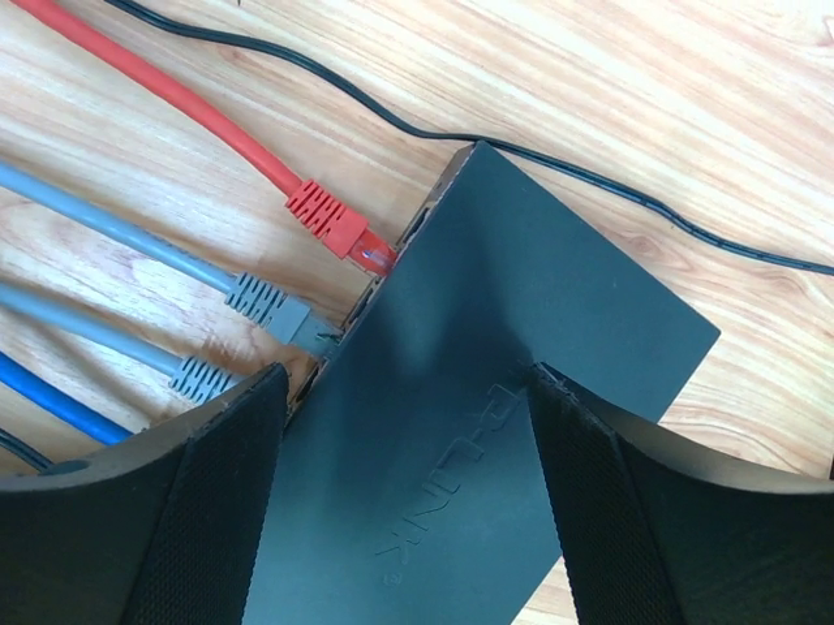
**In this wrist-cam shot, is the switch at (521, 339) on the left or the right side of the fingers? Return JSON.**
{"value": "right"}

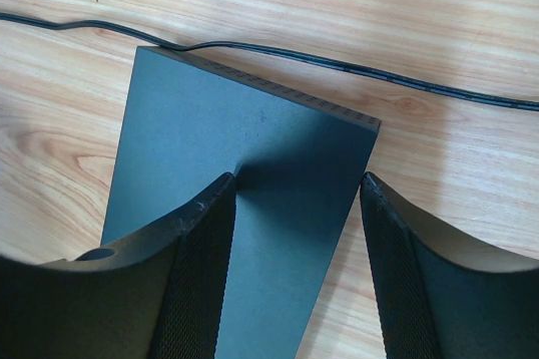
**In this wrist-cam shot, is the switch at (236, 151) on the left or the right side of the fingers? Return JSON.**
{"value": "left"}

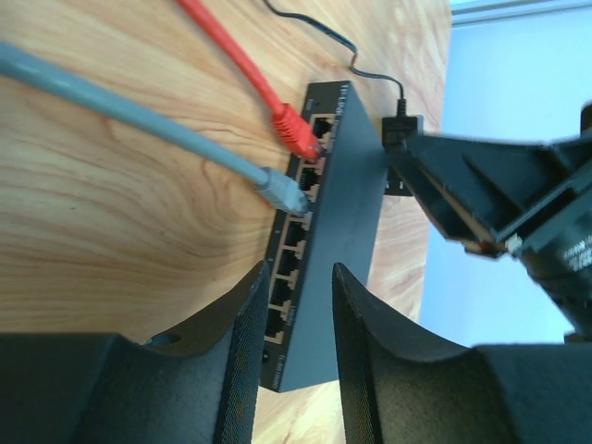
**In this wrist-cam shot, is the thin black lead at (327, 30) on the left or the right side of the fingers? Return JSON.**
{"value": "right"}

